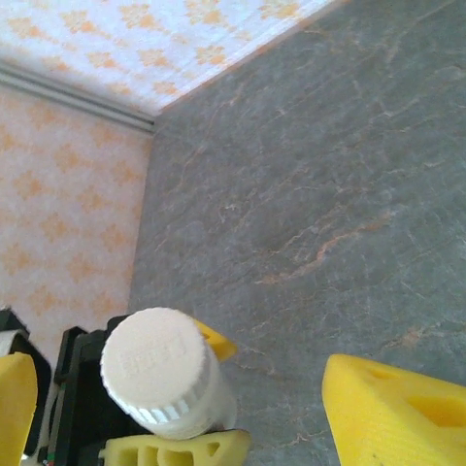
What depth does the camera see the white bottle at? Tell me briefly.
I'd estimate 14.1 cm.
Planning a pinch grasp: is the white bottle narrower than the 7 cm finger gap? Write 1 for yes and 0 for no.
1
